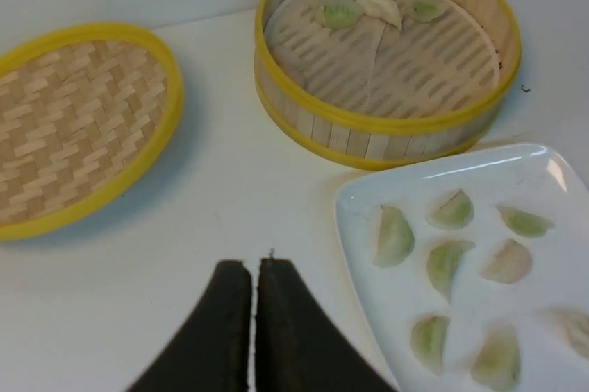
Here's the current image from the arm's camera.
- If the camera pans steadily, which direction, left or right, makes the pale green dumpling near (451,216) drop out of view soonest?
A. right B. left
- B
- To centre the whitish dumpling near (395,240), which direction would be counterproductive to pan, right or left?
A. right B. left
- B
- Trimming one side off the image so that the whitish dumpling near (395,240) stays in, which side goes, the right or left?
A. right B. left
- B
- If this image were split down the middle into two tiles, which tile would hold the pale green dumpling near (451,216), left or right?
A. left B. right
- B
